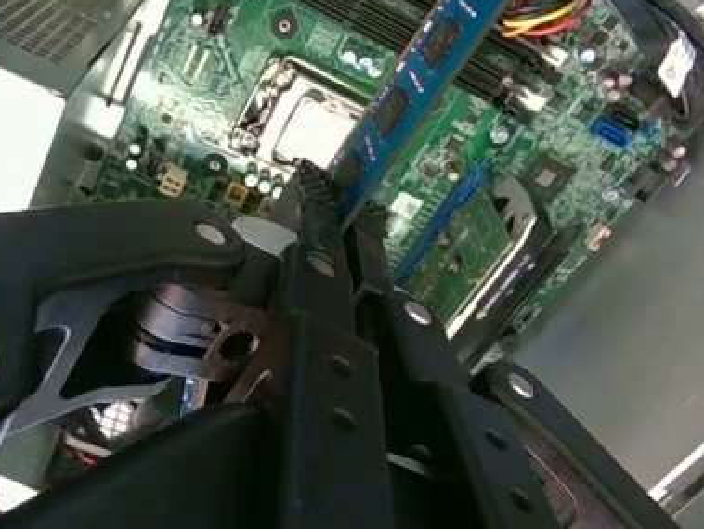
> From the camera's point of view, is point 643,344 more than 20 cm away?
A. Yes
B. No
A
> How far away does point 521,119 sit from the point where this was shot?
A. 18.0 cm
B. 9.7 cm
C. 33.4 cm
C
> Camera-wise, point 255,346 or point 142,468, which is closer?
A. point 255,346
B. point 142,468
B
